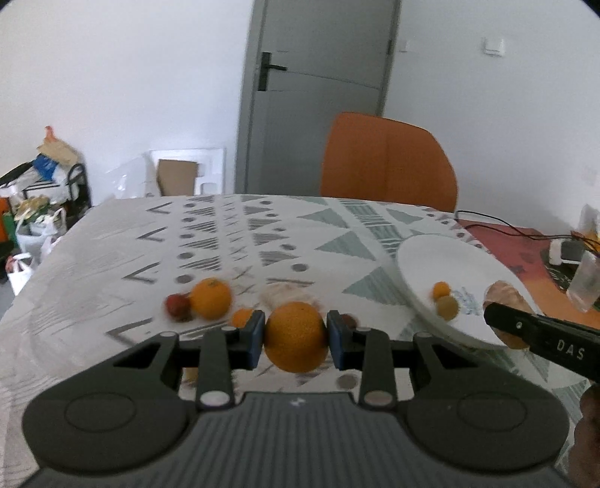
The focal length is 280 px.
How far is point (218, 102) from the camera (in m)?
1.39
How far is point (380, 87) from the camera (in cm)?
151.9
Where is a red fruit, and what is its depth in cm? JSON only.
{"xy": [178, 307], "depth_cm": 22.8}
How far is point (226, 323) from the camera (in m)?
0.24
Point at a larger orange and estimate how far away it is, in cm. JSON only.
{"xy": [294, 331], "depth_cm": 13.2}
